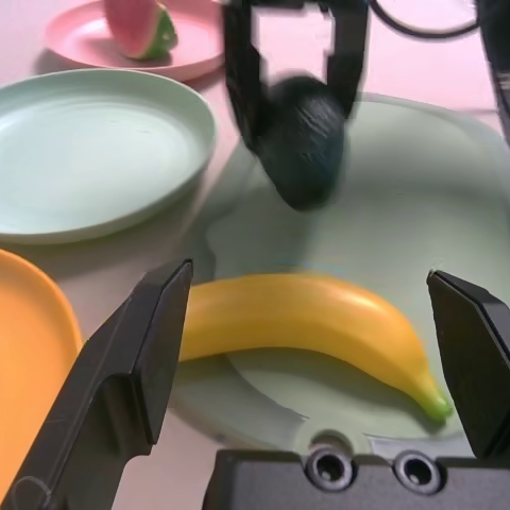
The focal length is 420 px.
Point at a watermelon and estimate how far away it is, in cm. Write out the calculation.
Location: (140, 28)
Endpoints: (109, 30), (175, 30)
Span in pixels = 175 - 109 = 66 px
True span ≈ 5.8 cm
Distance from the camera = focal length × true span / span in pixels = 420 × 5.8 / 66 = 36.9 cm
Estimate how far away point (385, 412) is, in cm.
17.8
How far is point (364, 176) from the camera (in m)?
0.301
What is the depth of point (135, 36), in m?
0.371
